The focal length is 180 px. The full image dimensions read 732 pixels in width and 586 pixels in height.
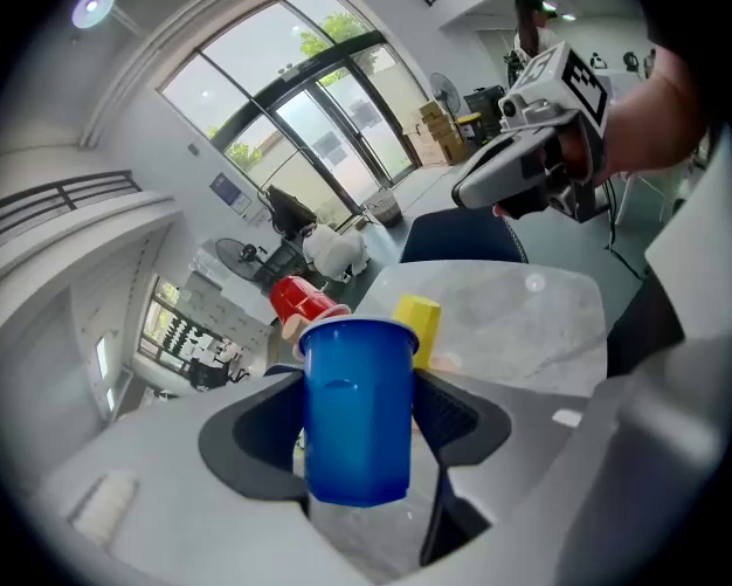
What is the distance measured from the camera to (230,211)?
211.4 cm

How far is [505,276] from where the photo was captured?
0.358 meters

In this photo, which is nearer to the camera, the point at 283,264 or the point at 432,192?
the point at 432,192

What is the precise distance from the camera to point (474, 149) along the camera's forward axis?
217.9cm

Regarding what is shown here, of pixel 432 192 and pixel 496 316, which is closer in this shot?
pixel 496 316

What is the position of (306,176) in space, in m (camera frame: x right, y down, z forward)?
(-0.965, -1.932, 2.482)

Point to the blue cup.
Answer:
(360, 377)

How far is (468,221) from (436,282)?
0.212m

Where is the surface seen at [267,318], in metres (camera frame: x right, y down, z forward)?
(-1.715, 0.461, 2.810)

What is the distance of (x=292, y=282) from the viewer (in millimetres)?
186

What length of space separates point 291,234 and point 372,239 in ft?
4.052

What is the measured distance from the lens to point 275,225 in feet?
8.028

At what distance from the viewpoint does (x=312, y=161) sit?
93.63 inches

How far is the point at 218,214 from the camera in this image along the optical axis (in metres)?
2.057

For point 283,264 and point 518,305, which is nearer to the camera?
point 518,305

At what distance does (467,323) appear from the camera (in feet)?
1.192

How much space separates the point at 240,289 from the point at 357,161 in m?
2.888

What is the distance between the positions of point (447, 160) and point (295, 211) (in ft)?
8.236
